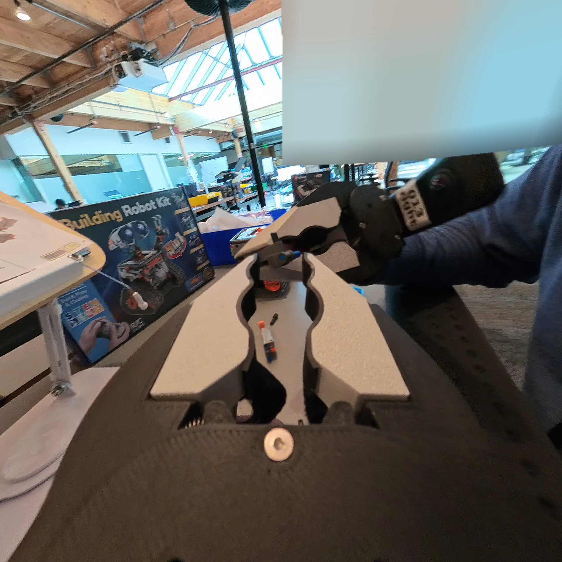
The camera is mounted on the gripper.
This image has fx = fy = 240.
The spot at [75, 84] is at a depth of 410 cm.
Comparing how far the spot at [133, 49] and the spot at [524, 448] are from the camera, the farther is the spot at [133, 49].
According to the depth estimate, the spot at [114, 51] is 375 cm from the camera.
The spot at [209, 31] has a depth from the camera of 359 cm.
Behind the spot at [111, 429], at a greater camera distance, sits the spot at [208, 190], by 433 cm.
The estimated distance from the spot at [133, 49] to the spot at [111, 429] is 533 cm.
